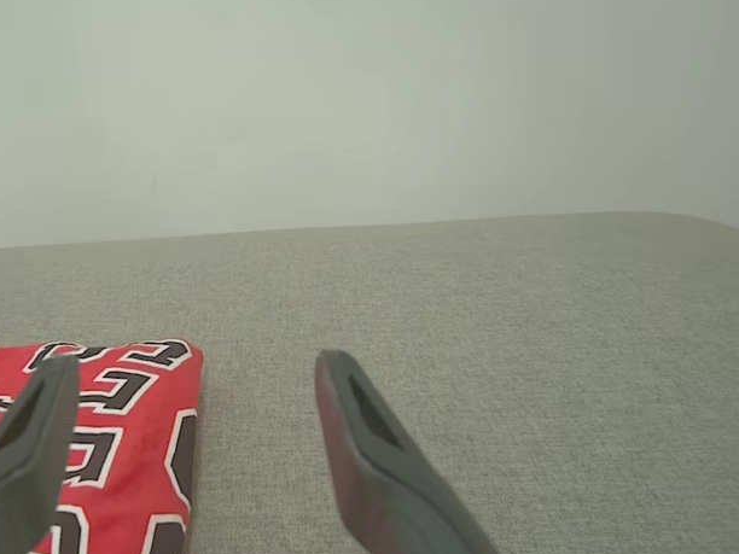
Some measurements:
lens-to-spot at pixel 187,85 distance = 577 mm
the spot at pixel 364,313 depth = 337 mm
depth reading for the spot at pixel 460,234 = 468 mm
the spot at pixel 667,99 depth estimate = 650 mm
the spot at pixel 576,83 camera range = 632 mm
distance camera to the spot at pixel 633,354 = 316 mm
